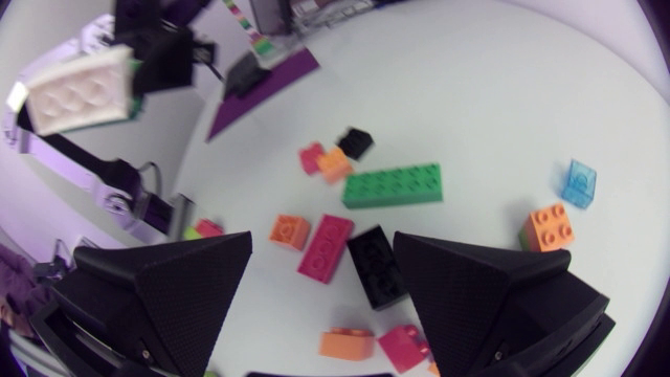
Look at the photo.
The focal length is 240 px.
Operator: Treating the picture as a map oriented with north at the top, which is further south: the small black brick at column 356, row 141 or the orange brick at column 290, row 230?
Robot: The orange brick
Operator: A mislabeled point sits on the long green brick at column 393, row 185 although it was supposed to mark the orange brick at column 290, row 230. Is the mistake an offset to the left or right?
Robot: Right
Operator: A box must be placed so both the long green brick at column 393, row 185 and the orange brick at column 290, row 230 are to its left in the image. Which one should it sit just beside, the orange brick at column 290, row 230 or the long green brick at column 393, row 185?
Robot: The long green brick
